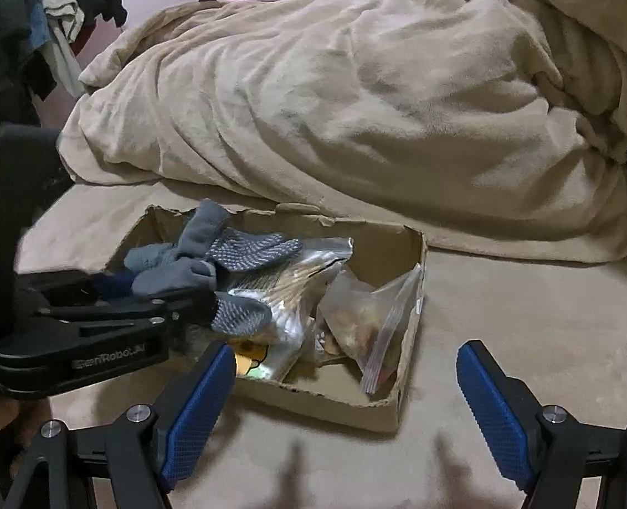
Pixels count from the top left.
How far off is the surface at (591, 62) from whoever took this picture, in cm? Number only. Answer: 18.6
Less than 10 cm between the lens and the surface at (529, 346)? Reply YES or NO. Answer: NO
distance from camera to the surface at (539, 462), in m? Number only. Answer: 0.056
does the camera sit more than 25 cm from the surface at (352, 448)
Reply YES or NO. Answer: NO
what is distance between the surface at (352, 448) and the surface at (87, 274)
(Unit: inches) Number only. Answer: 8.0
